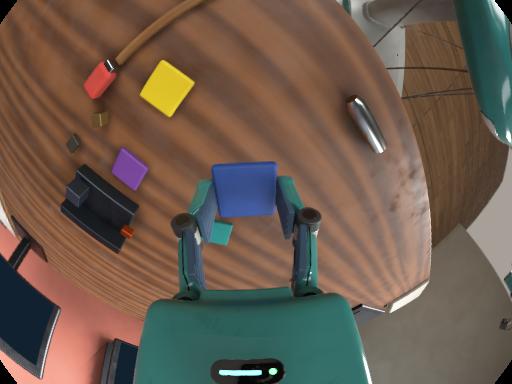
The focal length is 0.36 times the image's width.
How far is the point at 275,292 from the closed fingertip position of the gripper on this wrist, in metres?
0.085

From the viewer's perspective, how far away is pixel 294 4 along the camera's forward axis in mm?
116

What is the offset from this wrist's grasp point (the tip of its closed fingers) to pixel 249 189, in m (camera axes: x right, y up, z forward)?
(0.003, 0.008, 0.002)

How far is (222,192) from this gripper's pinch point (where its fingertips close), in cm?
1.9

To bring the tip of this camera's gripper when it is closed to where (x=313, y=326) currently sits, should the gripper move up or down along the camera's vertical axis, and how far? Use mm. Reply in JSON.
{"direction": "down", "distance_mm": 33}

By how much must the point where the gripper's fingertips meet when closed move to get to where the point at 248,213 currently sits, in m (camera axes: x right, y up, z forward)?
(0.001, -0.012, 0.015)

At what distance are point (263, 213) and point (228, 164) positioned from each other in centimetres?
5.1

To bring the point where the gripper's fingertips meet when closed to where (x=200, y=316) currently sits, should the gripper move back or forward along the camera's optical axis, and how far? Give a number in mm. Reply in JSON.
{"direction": "back", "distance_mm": 91}

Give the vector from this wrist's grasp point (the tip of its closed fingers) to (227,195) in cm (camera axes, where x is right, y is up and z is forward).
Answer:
(-1.4, 0.3, 0.4)

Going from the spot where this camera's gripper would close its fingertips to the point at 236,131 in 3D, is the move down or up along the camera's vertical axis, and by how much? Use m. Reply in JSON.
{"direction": "up", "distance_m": 0.073}

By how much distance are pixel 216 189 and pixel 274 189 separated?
44 millimetres

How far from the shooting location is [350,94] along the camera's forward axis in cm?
17.4

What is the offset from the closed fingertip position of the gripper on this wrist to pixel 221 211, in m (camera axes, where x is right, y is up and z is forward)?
(-0.021, -0.010, 0.012)

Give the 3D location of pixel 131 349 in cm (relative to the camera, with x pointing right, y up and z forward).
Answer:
(-48.6, -61.4, 41.0)

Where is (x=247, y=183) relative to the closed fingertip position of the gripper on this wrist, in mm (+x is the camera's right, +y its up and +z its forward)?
(1, 12, -1)

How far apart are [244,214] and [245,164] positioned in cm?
4.4

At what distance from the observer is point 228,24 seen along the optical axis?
0.423 feet

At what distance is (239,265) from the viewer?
1.110 ft

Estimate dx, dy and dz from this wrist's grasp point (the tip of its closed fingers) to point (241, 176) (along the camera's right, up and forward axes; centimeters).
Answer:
(-0.3, 1.7, -0.5)

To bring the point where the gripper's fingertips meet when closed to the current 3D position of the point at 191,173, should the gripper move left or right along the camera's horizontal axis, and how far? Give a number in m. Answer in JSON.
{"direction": "left", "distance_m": 0.074}
